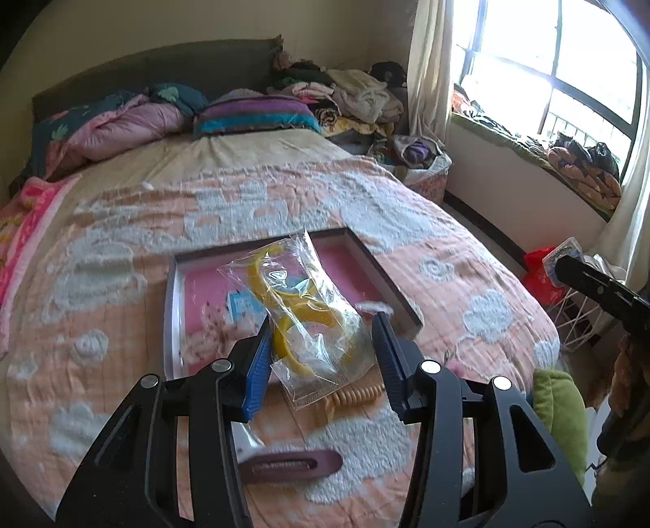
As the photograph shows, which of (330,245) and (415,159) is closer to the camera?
(330,245)

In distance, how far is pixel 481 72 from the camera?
1469 millimetres

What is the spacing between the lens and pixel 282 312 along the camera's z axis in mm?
107

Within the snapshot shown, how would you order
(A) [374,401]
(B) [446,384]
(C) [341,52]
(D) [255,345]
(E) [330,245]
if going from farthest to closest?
(C) [341,52]
(E) [330,245]
(A) [374,401]
(D) [255,345]
(B) [446,384]

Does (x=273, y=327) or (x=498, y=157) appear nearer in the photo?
(x=273, y=327)

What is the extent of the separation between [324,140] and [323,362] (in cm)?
104.8

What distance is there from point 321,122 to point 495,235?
141.6 centimetres

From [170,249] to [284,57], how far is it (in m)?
1.86

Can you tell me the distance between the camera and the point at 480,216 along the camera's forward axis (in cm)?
154.2

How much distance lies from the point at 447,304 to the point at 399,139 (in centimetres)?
148.1

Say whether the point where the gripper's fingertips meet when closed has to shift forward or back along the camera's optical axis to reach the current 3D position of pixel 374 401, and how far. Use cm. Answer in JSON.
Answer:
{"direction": "forward", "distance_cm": 11.9}

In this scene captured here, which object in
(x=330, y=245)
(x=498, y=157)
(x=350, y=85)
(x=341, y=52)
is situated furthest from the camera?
(x=341, y=52)

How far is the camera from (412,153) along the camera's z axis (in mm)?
1406

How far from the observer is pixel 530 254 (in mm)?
1069

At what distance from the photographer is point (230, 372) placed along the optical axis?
0.234 feet

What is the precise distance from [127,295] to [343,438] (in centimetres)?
36.2

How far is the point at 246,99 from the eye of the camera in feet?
3.22

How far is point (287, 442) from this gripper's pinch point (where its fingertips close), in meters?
0.17

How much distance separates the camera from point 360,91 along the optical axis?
143.0cm

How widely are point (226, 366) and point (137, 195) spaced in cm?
63.9

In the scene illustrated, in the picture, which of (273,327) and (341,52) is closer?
(273,327)

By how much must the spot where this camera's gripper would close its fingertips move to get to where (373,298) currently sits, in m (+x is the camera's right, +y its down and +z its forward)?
(0.071, 0.023, 0.229)

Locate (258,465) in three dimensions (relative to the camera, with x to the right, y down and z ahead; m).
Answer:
(-0.062, 0.196, 0.171)

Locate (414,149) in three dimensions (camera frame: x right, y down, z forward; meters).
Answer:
(0.571, -0.700, 1.418)

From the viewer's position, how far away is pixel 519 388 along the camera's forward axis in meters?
0.27

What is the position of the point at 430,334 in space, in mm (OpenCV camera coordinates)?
(151, 107, 322)

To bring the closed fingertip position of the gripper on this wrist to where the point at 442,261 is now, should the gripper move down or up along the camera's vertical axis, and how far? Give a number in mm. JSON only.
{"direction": "up", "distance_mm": 30}
